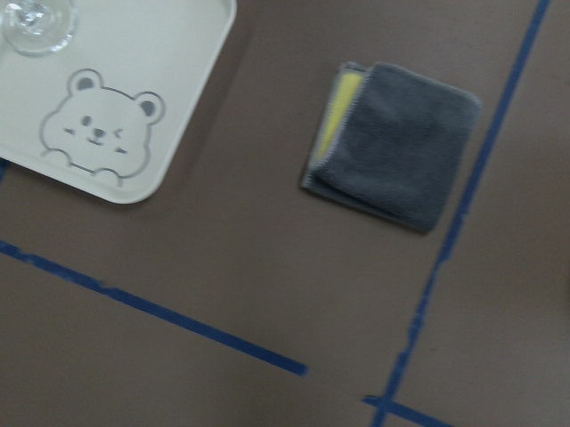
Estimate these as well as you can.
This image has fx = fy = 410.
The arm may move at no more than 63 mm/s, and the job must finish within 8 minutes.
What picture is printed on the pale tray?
It has a simple outline drawing of a winking bear.

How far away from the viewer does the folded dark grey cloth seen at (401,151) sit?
354 mm

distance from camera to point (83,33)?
383 mm

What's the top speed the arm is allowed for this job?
63 mm/s

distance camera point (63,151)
370 mm

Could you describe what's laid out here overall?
A brown surface is marked with strips of blue tape. A folded dark grey cloth with a yellow part showing lies on it, and at the upper left is a white tray with a cartoon bear. Part of a clear glass object is visible at the tray's corner.

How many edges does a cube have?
A cube has twelve edges.

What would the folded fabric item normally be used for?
Wiping and cleaning surfaces

